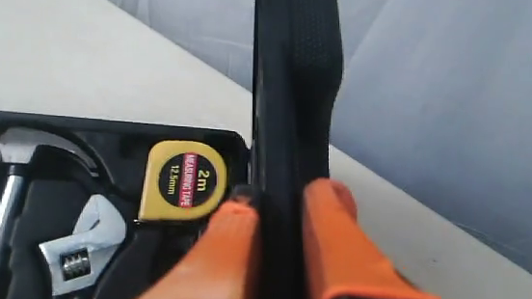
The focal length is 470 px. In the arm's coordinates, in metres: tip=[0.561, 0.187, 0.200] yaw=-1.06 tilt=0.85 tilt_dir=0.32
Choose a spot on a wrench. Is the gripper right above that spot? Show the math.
Wrench: pixel (76, 250)
Where the gripper would land: (283, 222)
Error right in the image ~ -0.082 m
Error up in the image ~ 0.022 m (measured in the arm's xy plane; from this camera angle, the point appears below the landing spot)
Image right, in the arm's axes = (cos(yaw), sin(yaw)) = (cos(-1.06), sin(-1.06)) = (0.489, -0.872)
Image up, in the arm's axes = (-sin(yaw), cos(yaw)) = (0.872, 0.489)
Move = error right * image right + error up * image up = -0.082 * (0.489, -0.872) + 0.022 * (0.872, 0.489) = (-0.021, 0.082) m
Goal = tip + move = (0.561, 0.187) + (-0.021, 0.082) = (0.540, 0.269) m
Distance to move = sqrt((-0.021)**2 + 0.082**2) = 0.085 m
Lined up (within 0.02 m)? 0.085 >= 0.02, so no
